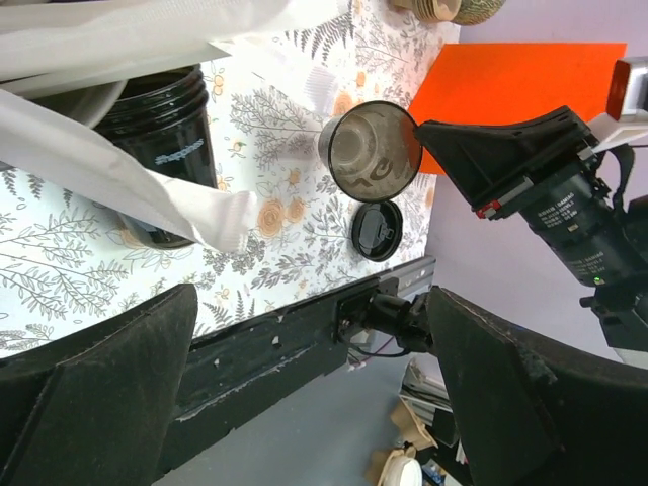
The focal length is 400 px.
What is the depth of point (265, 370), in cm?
47.2
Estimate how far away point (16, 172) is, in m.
0.232
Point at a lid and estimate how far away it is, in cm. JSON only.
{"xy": [377, 232], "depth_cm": 59.1}
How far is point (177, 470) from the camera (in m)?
0.389
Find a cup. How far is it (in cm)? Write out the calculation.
Position in the image: (370, 149)
Edge pixels: (352, 109), (395, 195)
Apparent size = sqrt((395 - 352)^2 + (195 - 109)^2) = 96 px
True size ≈ 8.3 cm
Distance = focal length * true size / apparent size = 400 * 8.3 / 96 = 34.6 cm
